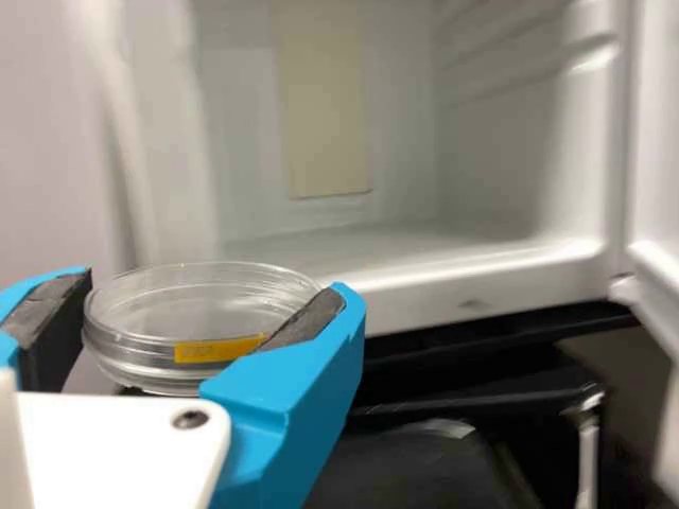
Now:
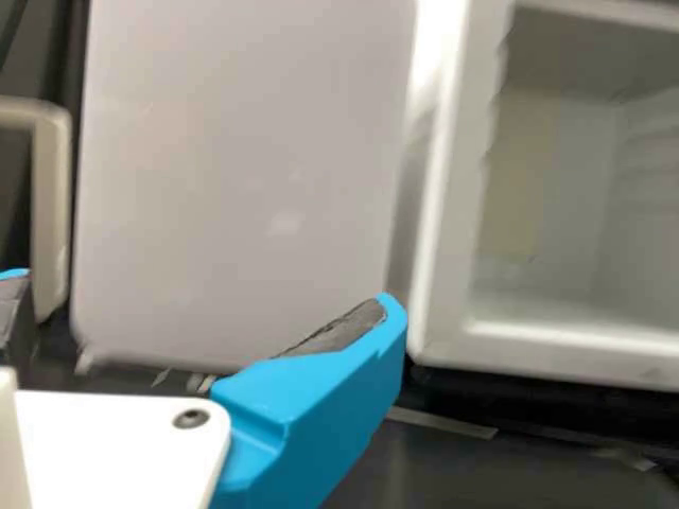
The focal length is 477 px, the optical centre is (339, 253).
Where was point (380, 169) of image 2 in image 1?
[60, 108]
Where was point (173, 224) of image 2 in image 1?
out of view
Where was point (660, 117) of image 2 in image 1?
out of view
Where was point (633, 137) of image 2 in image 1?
[447, 21]
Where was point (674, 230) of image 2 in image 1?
[501, 122]
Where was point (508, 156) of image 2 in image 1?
[315, 72]
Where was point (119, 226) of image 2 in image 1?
out of view
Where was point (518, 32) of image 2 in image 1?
out of view
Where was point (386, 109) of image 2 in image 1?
[43, 17]
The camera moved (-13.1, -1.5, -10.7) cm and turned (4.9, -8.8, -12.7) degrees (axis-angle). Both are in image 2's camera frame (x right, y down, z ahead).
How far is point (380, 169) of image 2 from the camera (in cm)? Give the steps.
Same point in image 1: (60, 108)
Lens distortion: small
Without the rotation = (60, 108) rotated by (-4.9, 8.8, 12.7) degrees = (186, 115)
Shift in x = 186 - 380 = -194 px
Pixels from centre = 186 - 339 = -153 px
Depth = (focal length × move right - pixels from centre × move ahead) / shift = (477 × (-13.1) - (-153) × (-10.7)) / (-194) = (-6248.7 - 1637.1) / (-194) = -7885.8 / (-194) = 40.6 cm
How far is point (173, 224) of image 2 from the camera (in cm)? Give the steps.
Same point in image 1: out of view, so can't triangulate
Depth by eye ≈ 41.2 cm
